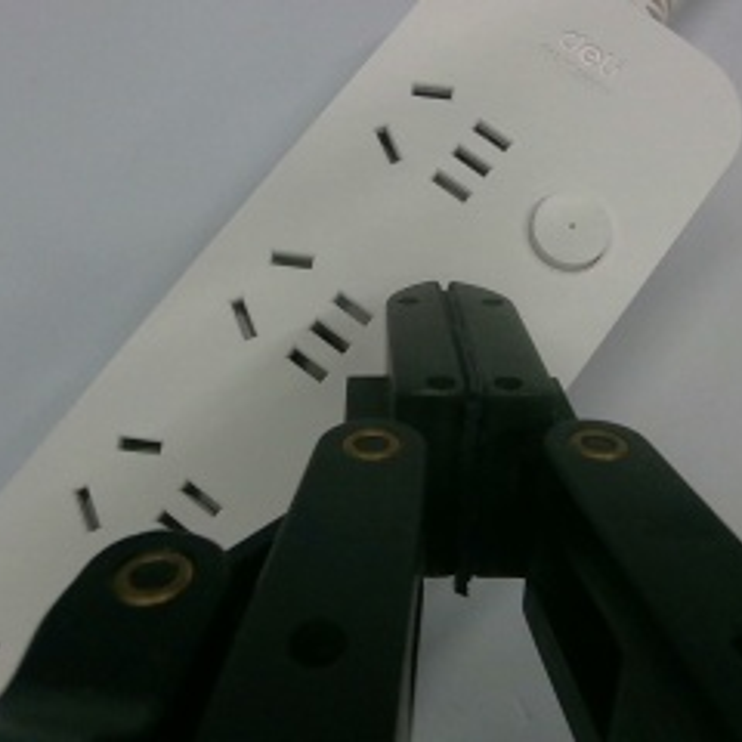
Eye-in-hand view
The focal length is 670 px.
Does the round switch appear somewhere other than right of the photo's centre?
no

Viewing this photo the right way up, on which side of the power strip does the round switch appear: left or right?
right

